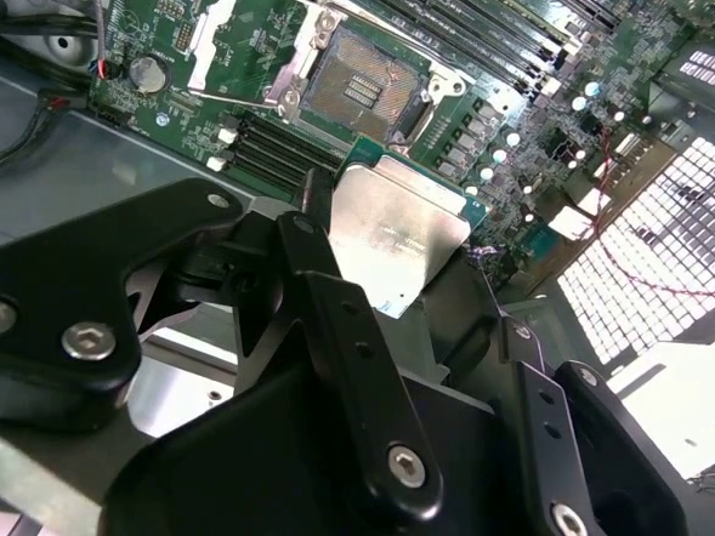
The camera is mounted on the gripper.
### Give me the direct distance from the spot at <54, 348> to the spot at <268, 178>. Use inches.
Approximately 10 inches.

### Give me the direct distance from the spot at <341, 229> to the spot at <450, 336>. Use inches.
Approximately 2 inches.

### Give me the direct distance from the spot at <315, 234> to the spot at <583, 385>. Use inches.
Approximately 3 inches.

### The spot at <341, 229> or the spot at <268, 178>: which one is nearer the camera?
I'd say the spot at <341, 229>.

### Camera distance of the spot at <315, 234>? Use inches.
About 4 inches from the camera.

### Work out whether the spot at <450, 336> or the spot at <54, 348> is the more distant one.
The spot at <450, 336> is further.

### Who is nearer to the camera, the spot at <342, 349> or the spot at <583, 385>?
Going with the spot at <342, 349>.

